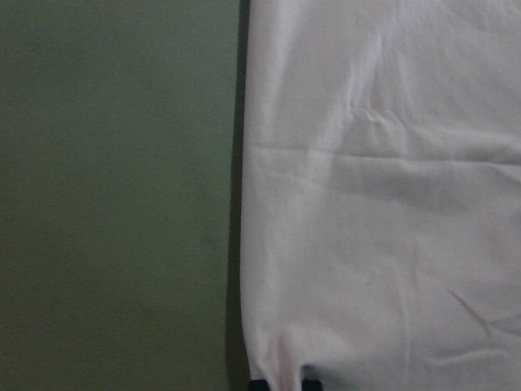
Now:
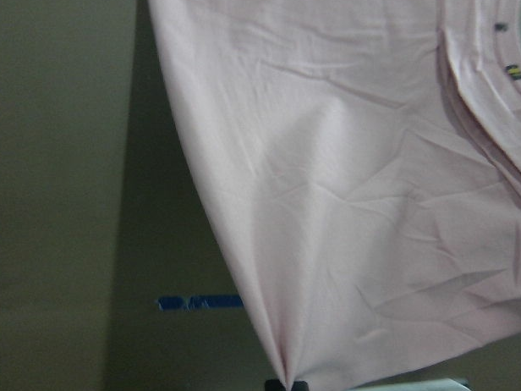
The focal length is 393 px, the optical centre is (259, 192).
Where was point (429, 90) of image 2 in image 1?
out of view
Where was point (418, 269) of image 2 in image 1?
out of view
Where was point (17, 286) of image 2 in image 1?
out of view
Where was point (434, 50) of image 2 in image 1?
out of view
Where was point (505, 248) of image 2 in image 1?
out of view
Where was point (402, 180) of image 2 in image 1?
out of view
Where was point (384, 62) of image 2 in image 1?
out of view
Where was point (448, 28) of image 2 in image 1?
out of view
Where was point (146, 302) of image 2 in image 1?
out of view
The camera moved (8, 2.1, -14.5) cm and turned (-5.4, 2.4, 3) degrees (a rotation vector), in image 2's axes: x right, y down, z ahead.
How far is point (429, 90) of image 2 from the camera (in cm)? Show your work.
Same point in image 1: out of view, so can't triangulate
Estimated depth ≈ 37.1 cm
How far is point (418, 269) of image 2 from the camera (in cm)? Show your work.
Same point in image 1: out of view, so can't triangulate
Estimated depth ≈ 34.2 cm
